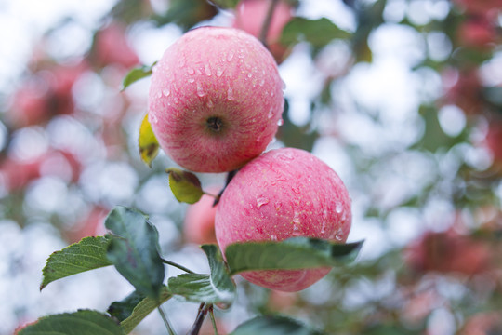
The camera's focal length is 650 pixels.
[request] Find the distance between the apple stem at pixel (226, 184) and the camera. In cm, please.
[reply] Around 40.8 cm.
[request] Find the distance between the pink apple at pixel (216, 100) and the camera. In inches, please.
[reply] Depth: 14.2 in.
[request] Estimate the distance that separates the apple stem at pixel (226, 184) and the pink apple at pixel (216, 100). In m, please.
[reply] It comes to 0.067 m.
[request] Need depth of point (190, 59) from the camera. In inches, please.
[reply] The depth is 14.3 in.
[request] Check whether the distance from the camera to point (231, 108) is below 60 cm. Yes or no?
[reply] Yes.
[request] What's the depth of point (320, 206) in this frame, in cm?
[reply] Approximately 36.0 cm.
